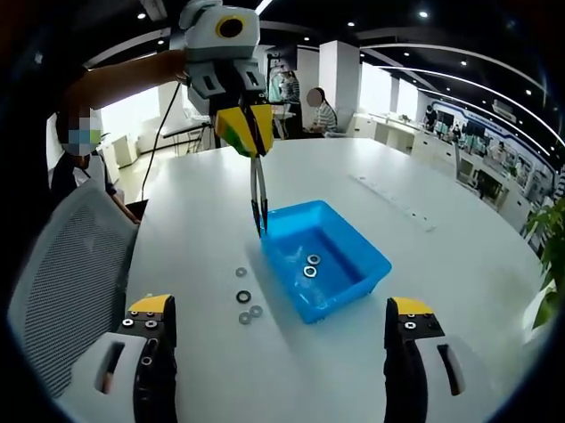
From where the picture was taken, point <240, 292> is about 0.221m away.
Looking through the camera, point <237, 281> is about 0.237m away.
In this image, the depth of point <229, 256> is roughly 0.274m.
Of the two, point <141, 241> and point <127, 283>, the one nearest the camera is point <127, 283>.
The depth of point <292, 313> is 0.200m.
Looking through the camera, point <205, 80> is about 0.136m away.
